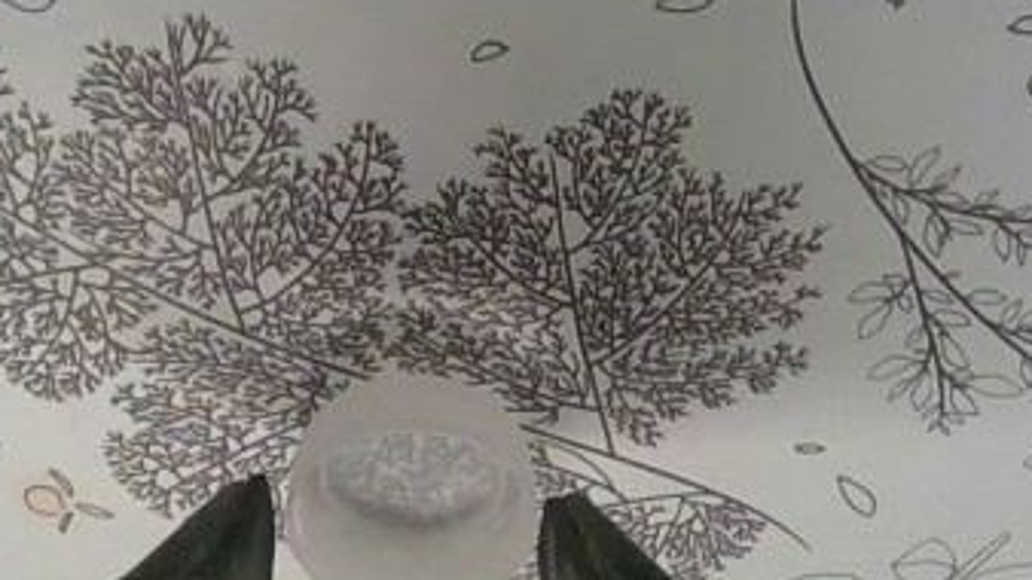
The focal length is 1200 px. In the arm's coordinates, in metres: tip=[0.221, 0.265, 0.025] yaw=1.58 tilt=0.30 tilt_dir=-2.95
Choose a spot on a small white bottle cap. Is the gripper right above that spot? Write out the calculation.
Small white bottle cap: pixel (407, 517)
Where the gripper would land: (408, 472)
Gap right in the image: about 0.000 m
Gap up in the image: about -0.006 m
Image right, in the arm's axes = (cos(yaw), sin(yaw)) = (cos(1.58), sin(1.58)) = (-0.009, 1.000)
Image up, in the arm's axes = (-sin(yaw), cos(yaw)) = (-1.000, -0.009)
Move = gap right * image right + gap up * image up = 0.000 * (-0.009, 1.000) + (-0.006) * (-1.000, -0.009) = (0.006, 0.000) m
Goal = tip + move = (0.221, 0.265) + (0.006, 0.000) = (0.227, 0.265) m
Length of the move = sqrt(0.006^2 + 0.000^2) = 0.006 m
Lined up (within 0.02 m)? 0.006 < 0.02, so yes
